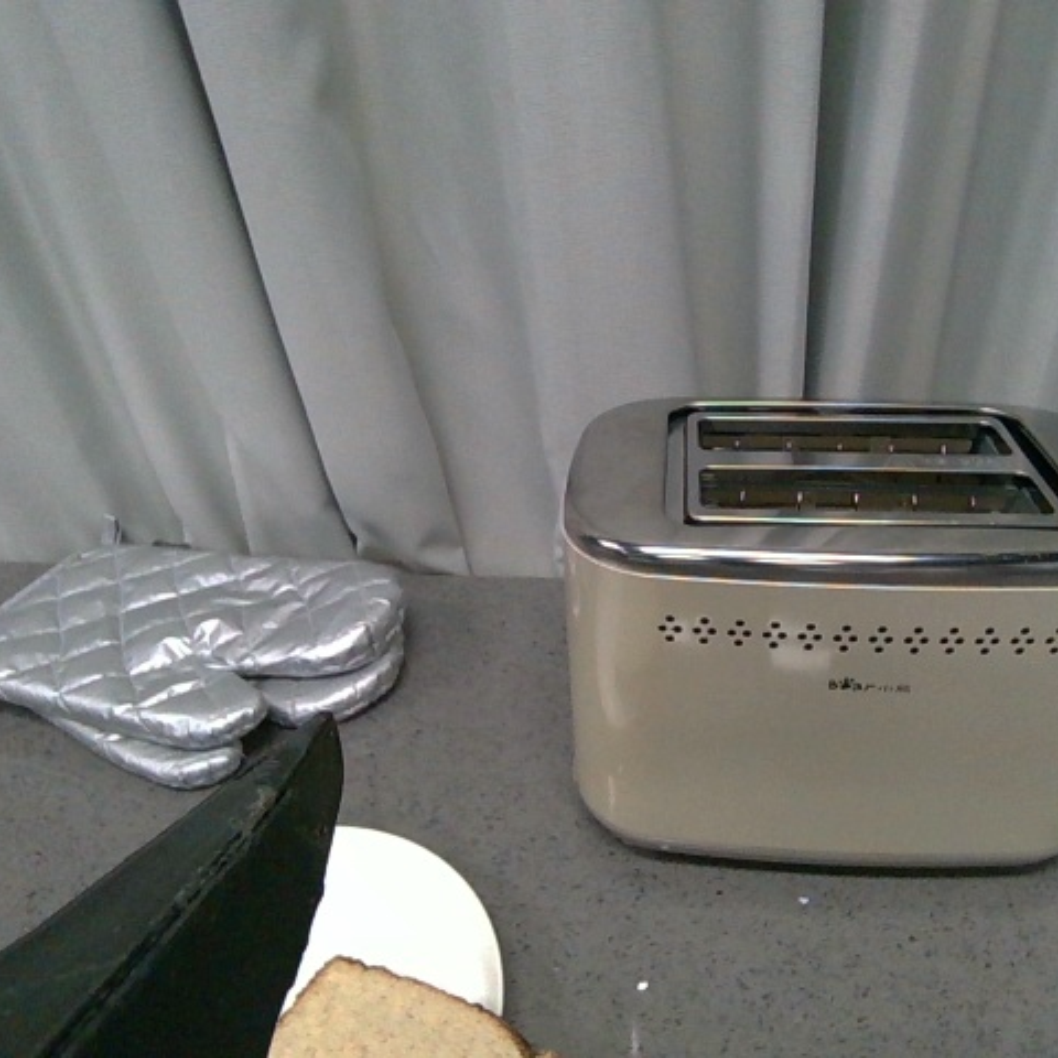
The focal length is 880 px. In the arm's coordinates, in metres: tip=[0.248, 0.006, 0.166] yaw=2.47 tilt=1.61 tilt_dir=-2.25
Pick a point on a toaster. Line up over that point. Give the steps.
Toaster: pixel (880, 772)
Going straight down, the gripper lands: below the image
Error right in the image ≈ 0.096 m
Error up in the image ≈ 0.198 m
Image right, in the arm's axes = (cos(yaw), sin(yaw)) = (cos(2.47), sin(2.47)) = (-0.783, 0.622)
Image up, in the arm's axes = (-sin(yaw), cos(yaw)) = (-0.622, -0.783)
Move = error right × image right + error up × image up = 0.096 × (-0.783, 0.622) + 0.198 × (-0.622, -0.783) = (-0.198, -0.095) m
New position = tip + move = (0.248, 0.006) + (-0.198, -0.095) = (0.050, -0.089) m
Distance to move = √((-0.198)² + (-0.095)²) = 0.220 m
Lined up to begin with (within 0.02 m)? 0.220 ≥ 0.02, so no
